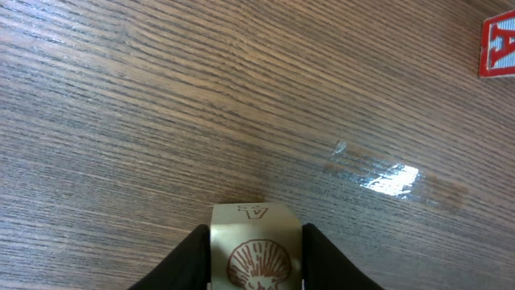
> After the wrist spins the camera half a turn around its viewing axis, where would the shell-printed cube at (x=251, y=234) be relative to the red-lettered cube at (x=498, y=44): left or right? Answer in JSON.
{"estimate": "right"}
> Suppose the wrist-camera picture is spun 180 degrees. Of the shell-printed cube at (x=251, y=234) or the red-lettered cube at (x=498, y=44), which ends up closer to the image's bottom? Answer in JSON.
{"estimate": "the red-lettered cube"}
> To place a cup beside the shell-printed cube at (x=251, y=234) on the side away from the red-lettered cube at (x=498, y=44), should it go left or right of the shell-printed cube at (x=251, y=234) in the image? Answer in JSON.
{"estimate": "left"}
